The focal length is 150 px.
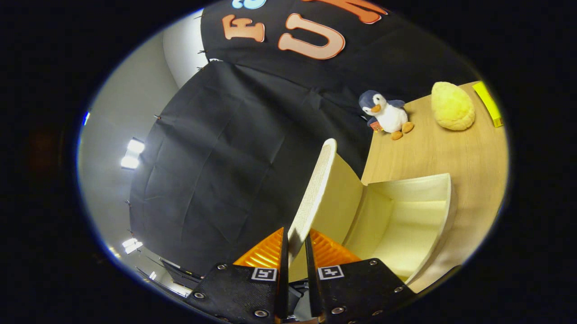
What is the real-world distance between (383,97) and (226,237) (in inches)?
44.17

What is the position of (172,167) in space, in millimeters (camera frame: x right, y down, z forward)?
(-750, -6, 697)

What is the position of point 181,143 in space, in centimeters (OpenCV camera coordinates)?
(-69.5, -17.3, 72.1)

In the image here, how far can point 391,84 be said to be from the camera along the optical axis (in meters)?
0.486

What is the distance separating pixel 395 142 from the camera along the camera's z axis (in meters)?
0.474

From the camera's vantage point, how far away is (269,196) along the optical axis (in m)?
0.830

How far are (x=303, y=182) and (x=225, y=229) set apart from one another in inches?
22.98

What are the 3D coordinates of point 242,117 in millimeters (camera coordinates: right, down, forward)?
(-313, -359, 827)

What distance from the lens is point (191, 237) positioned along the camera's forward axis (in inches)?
26.98

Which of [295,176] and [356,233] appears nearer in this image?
[356,233]

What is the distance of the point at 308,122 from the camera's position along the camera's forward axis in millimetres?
903

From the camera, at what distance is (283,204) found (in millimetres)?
846

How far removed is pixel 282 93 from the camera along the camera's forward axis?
0.843m

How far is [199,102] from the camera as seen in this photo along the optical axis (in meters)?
0.761

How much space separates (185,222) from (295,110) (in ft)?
3.554

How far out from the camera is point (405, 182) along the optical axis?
0.221 meters

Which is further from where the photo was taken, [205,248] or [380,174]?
[205,248]

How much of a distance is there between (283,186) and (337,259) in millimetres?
780

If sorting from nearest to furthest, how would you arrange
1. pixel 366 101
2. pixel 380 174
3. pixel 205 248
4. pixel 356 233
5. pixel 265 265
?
pixel 265 265, pixel 356 233, pixel 366 101, pixel 380 174, pixel 205 248

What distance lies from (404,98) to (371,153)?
0.406 m

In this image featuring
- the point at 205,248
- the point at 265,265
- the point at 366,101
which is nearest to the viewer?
the point at 265,265

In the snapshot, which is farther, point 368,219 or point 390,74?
point 390,74

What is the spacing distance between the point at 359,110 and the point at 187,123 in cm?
112.5
